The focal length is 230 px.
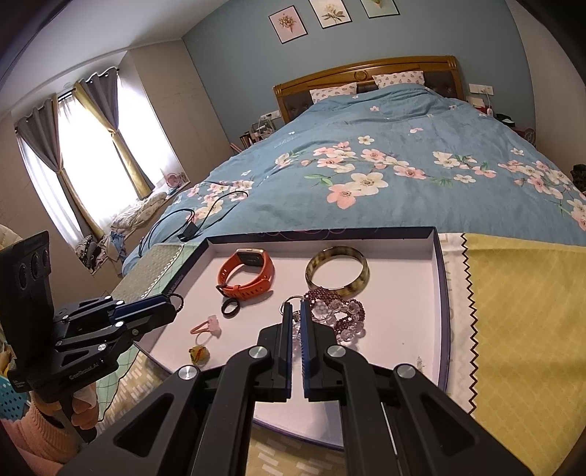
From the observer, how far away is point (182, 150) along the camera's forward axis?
82.63 inches

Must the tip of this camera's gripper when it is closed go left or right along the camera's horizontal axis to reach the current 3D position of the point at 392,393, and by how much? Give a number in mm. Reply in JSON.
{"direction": "right", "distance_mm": 32}

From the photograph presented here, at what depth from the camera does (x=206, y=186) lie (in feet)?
3.413

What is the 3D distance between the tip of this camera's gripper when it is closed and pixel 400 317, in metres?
0.092

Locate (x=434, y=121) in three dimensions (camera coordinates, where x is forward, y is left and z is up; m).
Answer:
(0.797, -0.685, 0.645)

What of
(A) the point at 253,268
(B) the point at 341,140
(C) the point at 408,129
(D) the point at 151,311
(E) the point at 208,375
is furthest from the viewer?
(C) the point at 408,129

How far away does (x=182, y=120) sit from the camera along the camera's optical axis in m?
2.013

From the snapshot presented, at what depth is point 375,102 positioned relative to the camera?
130.8 cm

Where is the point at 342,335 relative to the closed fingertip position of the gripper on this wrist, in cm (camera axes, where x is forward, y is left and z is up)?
(3.6, -3.6, -2.7)

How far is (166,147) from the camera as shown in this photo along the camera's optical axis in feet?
6.546

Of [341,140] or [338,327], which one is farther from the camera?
[341,140]

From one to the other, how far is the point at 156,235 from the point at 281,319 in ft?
2.844

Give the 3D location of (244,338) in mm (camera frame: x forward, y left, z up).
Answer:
(199, 47, -80)

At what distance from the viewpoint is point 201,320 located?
235 millimetres

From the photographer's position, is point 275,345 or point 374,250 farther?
point 374,250

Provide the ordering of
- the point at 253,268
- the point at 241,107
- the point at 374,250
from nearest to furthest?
the point at 374,250 < the point at 253,268 < the point at 241,107

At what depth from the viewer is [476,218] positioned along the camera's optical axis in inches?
11.67

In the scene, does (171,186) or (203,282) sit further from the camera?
(171,186)

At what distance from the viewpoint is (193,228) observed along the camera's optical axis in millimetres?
718

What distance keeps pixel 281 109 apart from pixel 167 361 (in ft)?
7.985

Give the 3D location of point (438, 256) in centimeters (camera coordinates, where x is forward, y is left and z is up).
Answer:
(16.2, -12.2, -0.3)

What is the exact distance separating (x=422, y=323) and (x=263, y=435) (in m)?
0.149

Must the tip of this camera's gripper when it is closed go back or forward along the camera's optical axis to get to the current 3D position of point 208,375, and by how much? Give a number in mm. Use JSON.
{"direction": "back", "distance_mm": 59}

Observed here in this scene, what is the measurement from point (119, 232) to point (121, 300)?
217.3 centimetres

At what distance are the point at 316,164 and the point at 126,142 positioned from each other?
2466mm

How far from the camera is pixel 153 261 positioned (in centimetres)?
40.4

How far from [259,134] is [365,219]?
2.308 m
